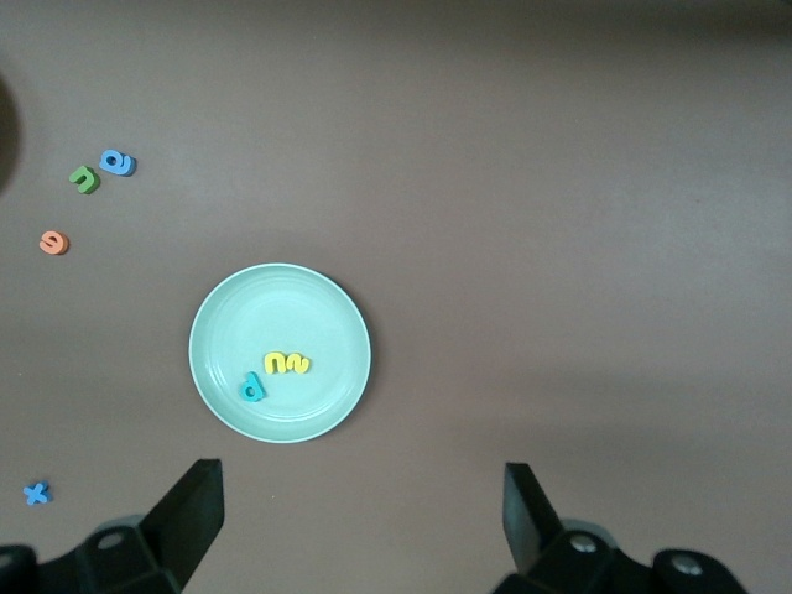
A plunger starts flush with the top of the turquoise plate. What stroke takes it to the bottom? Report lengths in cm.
2.0
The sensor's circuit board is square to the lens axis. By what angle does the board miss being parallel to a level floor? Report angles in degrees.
5
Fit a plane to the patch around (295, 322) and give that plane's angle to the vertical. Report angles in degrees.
89
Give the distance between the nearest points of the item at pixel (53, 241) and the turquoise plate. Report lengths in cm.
16.9
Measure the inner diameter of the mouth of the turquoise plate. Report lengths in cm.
18.8
